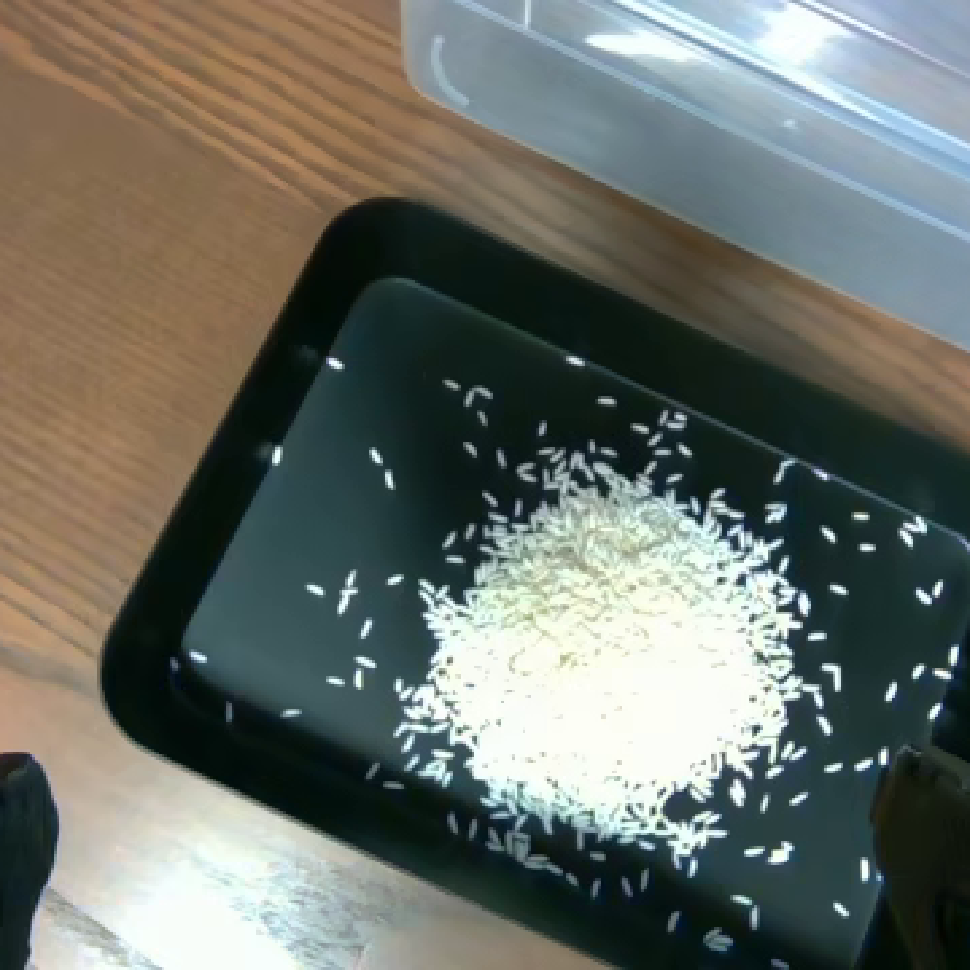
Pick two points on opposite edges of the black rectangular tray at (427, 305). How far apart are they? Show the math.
Real size ≈ 24.5 cm
Opposite edges: (215, 445), (873, 748)
Apparent size = sqrt((873 - 215)^2 + (748 - 445)^2) = 724 px
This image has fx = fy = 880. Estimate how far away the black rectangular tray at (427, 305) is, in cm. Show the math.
Distance from the camera = focal length * real size / apparent size = 880 * 24.5 / 724 = 29.8 cm
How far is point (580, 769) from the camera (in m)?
0.290
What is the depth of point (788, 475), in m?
0.315
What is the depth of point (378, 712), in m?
0.290
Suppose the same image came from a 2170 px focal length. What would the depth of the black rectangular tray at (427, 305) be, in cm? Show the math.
Distance from the camera = focal length * real size / apparent size = 2170 * 24.5 / 724 = 73.4 cm
